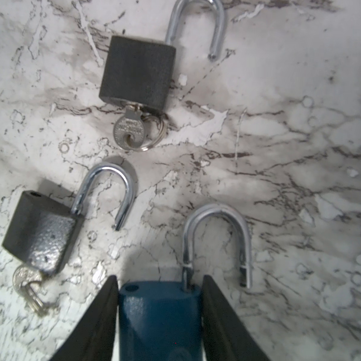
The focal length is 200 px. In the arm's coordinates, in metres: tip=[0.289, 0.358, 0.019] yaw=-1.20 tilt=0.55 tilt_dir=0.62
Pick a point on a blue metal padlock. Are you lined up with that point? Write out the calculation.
Blue metal padlock: at (159, 319)
Going straight down, the gripper lands at: (159, 288)
Gap right in the image ≈ 0.002 m
Gap up in the image ≈ -0.005 m
Image right, in the arm's axes = (cos(yaw), sin(yaw)) = (cos(-1.20), sin(-1.20)) = (0.362, -0.932)
Image up, in the arm's axes = (-sin(yaw), cos(yaw)) = (0.932, 0.362)
Move = gap right × image right + gap up × image up = 0.002 × (0.362, -0.932) + (-0.005) × (0.932, 0.362) = (-0.004, -0.004) m
New position = tip + move = (0.289, 0.358) + (-0.004, -0.004) = (0.285, 0.354) m
Distance to move = √((-0.004)² + (-0.004)²) = 0.006 m
Lined up (within 0.02 m)? 0.006 < 0.02, so yes
